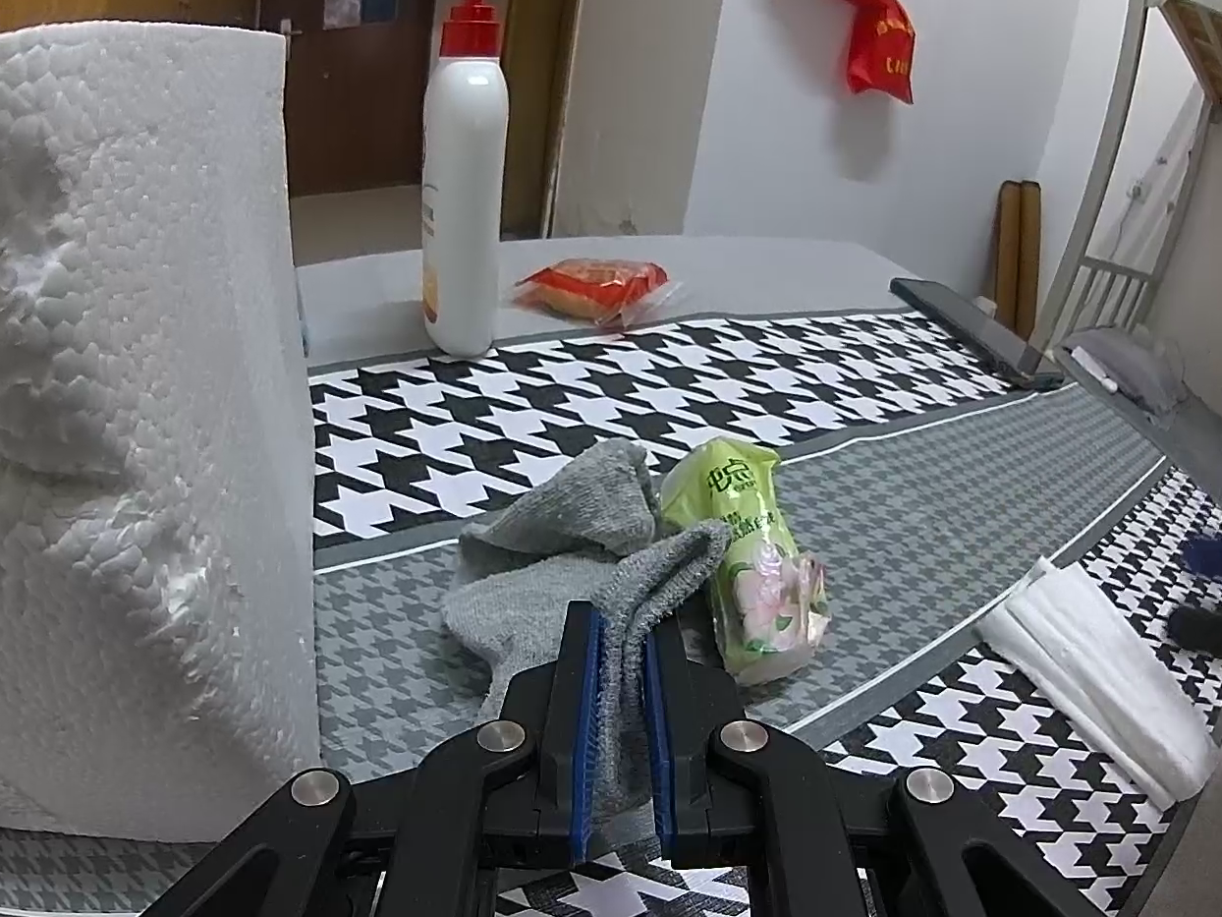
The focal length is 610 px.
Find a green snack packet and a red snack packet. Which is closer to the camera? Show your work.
Green snack packet: pixel (748, 555), depth ≈ 16.4 cm
Red snack packet: pixel (595, 285), depth ≈ 33.5 cm
Compare the depths: 16.4 < 33.5
Closer to the camera: green snack packet
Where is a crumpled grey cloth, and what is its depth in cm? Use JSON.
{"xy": [585, 555], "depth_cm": 16.8}
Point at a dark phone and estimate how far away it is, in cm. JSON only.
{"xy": [973, 334], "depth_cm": 40.6}
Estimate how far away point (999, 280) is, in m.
1.89
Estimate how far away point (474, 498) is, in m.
0.22
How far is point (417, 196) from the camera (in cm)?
312.8
